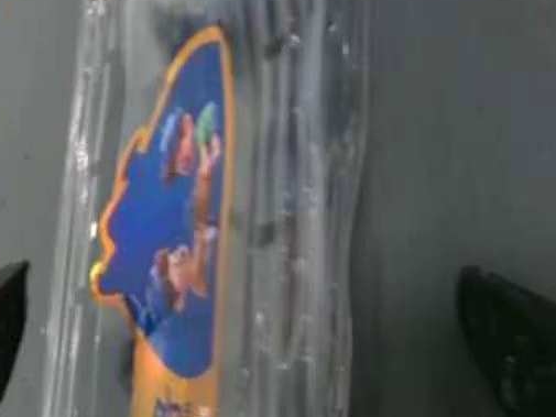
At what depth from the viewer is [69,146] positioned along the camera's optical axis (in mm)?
252

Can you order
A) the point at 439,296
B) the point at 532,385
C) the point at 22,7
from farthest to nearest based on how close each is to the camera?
the point at 22,7, the point at 439,296, the point at 532,385

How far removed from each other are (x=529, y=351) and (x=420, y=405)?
34 mm

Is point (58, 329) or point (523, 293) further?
point (58, 329)

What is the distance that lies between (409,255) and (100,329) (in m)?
0.122

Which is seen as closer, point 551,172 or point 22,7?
point 551,172

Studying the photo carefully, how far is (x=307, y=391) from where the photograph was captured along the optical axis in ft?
0.458

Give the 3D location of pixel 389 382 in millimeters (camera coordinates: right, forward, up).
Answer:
(27, 138, -33)

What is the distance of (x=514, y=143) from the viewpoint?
136mm

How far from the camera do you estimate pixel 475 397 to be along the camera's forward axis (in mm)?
127

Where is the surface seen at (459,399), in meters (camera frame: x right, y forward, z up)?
(0.041, 0.128, -0.033)

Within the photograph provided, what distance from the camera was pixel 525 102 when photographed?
0.138m

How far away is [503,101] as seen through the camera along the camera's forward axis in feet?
0.460

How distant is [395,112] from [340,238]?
0.100ft

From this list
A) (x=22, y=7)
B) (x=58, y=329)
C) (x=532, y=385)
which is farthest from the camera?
(x=22, y=7)

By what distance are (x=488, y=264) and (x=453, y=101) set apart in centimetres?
3.4

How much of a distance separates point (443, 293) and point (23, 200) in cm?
22.6

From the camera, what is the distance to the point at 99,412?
0.627ft

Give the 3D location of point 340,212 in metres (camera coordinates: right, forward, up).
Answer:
(0.017, 0.152, -0.001)

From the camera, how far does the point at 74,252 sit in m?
0.229

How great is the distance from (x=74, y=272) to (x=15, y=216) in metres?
0.077

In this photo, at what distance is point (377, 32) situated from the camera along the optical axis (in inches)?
6.58
